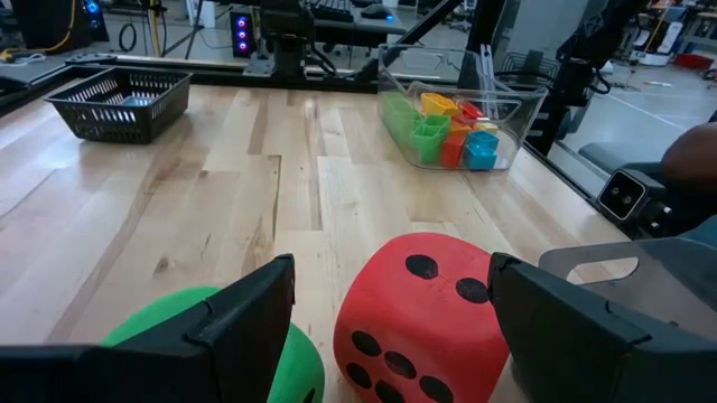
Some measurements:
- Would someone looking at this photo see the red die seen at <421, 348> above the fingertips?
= no
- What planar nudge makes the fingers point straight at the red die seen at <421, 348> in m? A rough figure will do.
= right by 0.02, then down by 0.06
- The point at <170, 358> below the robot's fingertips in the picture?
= yes
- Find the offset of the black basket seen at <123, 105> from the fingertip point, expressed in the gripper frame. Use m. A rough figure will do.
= left by 0.28, then up by 0.02, then forward by 0.33
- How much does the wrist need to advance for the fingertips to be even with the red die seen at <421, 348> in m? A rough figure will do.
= 0.03
